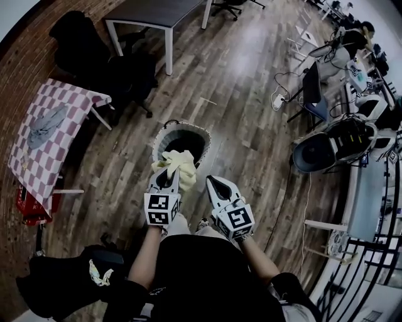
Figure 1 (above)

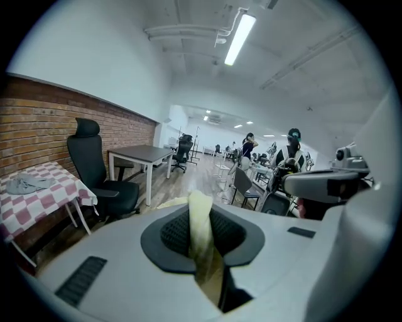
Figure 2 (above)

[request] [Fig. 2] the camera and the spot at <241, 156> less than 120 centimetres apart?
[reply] No.
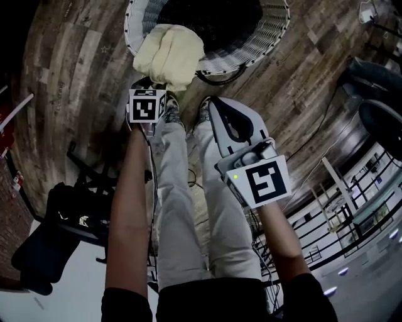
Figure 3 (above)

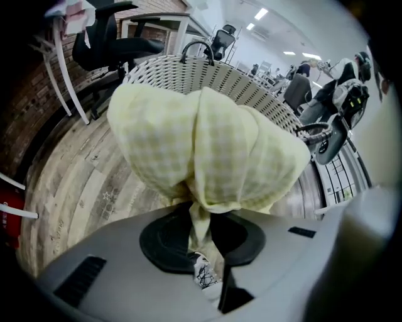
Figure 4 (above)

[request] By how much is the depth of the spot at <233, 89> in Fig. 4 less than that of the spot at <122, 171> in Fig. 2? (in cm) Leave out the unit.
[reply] 64
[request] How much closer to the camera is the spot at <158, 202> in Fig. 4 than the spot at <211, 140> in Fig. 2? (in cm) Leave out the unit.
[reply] 507
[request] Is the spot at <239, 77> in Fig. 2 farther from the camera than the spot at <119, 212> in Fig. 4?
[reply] Yes.
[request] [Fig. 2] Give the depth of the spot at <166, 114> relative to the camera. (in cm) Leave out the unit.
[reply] 255
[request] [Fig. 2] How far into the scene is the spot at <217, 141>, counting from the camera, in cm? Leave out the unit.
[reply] 544
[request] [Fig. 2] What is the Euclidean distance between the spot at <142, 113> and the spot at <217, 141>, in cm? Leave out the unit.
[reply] 445
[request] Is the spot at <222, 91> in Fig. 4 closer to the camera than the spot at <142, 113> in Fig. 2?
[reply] Yes.
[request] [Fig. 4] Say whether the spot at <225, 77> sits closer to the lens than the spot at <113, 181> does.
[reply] Yes.
